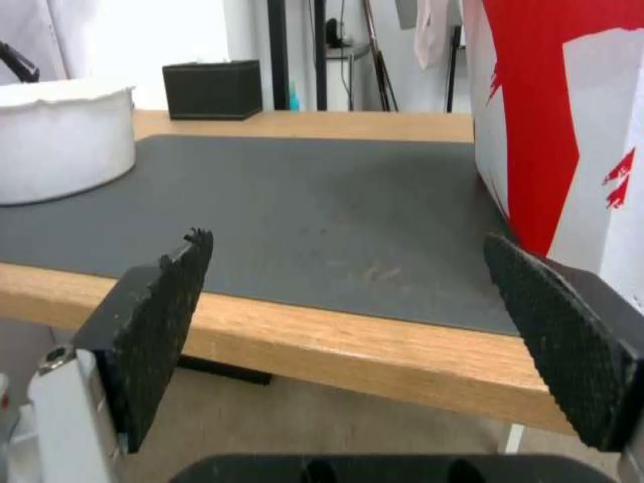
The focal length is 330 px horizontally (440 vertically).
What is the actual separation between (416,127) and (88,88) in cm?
59.1

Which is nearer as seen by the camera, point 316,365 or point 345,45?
point 316,365

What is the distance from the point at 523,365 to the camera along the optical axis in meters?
0.208

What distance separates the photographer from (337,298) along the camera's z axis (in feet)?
0.837

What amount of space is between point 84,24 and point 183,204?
0.859 m

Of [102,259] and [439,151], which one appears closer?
[102,259]

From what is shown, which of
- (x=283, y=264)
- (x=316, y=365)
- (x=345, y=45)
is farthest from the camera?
(x=345, y=45)

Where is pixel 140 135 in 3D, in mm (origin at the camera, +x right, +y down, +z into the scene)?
(-391, -167, 695)

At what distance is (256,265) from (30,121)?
0.307 meters

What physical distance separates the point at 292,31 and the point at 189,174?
1.032 metres

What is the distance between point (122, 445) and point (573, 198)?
0.783 ft

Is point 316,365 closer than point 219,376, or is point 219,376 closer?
point 316,365

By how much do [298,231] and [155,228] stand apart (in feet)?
0.505

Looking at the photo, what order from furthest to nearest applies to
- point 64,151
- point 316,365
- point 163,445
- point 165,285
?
point 163,445
point 64,151
point 316,365
point 165,285

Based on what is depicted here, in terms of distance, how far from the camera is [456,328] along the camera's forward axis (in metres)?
0.231

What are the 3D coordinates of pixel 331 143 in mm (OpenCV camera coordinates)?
(13, -126, 573)

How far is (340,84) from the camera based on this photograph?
187.0 cm

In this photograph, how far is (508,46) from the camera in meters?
0.228

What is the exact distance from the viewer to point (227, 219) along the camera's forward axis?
14.16 inches

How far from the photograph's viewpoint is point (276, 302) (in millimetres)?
255

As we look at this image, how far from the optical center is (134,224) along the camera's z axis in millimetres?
358

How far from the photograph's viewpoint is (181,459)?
107.6 centimetres

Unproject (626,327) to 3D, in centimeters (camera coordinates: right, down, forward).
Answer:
(6.8, 1.5, 7.4)
